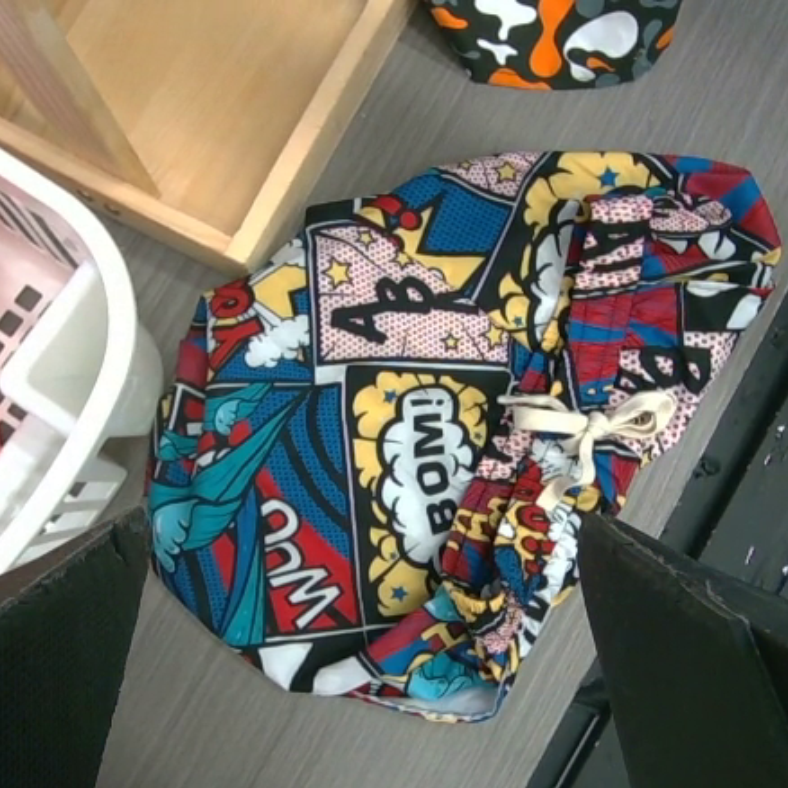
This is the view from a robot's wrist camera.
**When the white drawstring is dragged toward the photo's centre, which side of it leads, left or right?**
Left

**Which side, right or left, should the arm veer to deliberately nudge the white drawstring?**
Right

